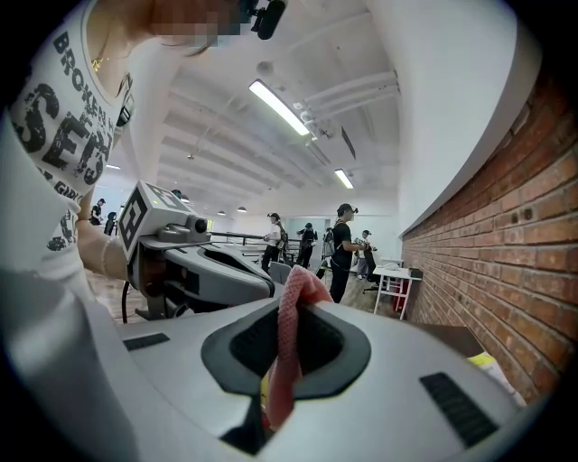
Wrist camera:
- How far off is the surface at <311, 213> from whoever took this picture in m? Round it.
- Around 5.7 meters
- What's nearer the camera in this picture, the surface at <394, 242> or the surface at <275, 115>?
- The surface at <275, 115>
- farther from camera: the surface at <345, 119> or the cloth located at <289, 343>?
- The surface at <345, 119>
